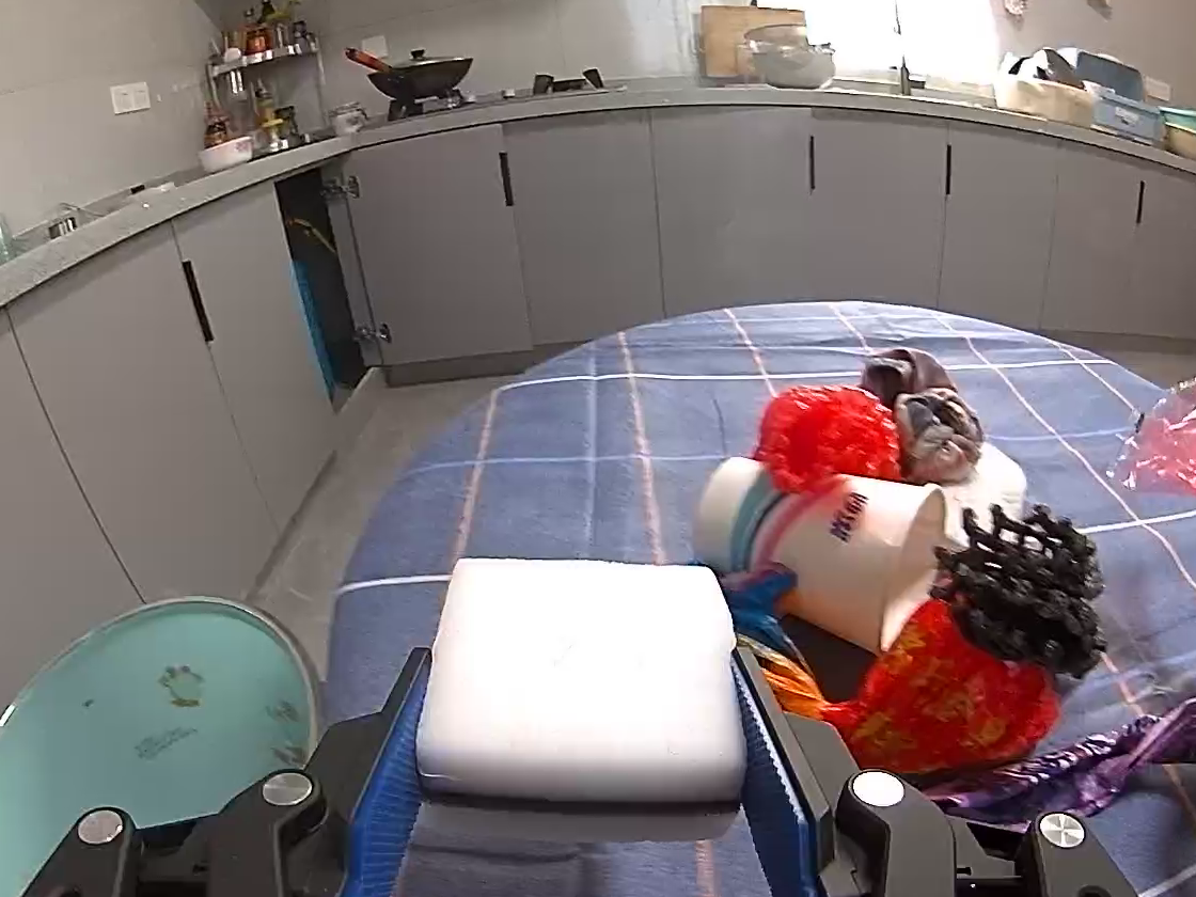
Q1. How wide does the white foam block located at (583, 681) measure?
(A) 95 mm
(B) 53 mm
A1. (B) 53 mm

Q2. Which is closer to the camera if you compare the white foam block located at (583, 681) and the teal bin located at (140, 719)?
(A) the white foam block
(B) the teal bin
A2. (A) the white foam block

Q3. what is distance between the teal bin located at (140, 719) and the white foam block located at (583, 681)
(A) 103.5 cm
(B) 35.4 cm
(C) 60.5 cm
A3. (B) 35.4 cm

